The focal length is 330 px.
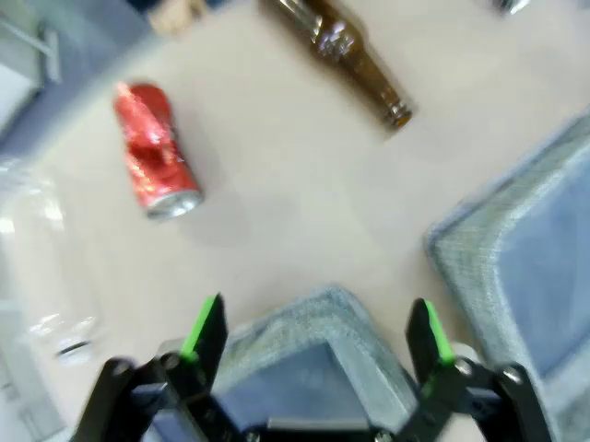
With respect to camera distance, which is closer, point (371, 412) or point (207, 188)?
point (371, 412)

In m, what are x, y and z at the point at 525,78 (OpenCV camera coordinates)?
(0.225, -0.144, 0.249)

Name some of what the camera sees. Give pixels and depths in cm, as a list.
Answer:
- brown bottle (355, 61): 24.5 cm
- red can (154, 166): 26.3 cm

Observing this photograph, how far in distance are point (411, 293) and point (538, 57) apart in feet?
0.909

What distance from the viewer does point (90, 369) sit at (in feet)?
1.038

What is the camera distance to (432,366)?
0.101 m

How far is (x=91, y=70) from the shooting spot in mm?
1185

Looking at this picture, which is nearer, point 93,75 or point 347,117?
point 347,117

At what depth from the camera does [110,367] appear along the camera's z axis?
86mm

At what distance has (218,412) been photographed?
0.078 m

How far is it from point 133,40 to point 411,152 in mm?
1386

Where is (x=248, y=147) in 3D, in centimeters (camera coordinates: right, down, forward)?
(-4.2, -7.0, 29.3)

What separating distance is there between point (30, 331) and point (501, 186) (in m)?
0.575

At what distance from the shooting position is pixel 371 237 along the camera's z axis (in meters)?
0.271

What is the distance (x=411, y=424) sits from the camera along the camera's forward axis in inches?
2.81

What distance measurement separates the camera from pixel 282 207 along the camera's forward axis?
0.935 feet

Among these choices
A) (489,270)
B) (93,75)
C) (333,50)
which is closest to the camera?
(489,270)

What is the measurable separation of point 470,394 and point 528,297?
21.2 cm
